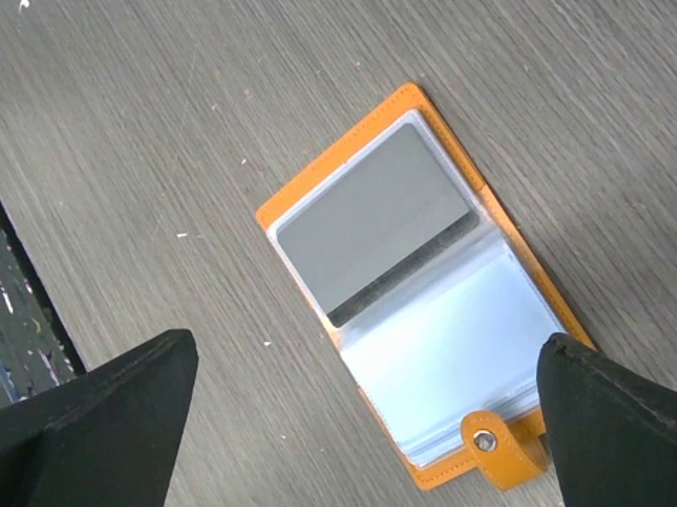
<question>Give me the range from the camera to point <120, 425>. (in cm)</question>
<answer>approx. 10.9 cm</answer>
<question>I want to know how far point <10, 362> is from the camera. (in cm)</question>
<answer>approx. 42.3 cm</answer>
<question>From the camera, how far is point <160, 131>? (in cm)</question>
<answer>approx. 34.9 cm</answer>
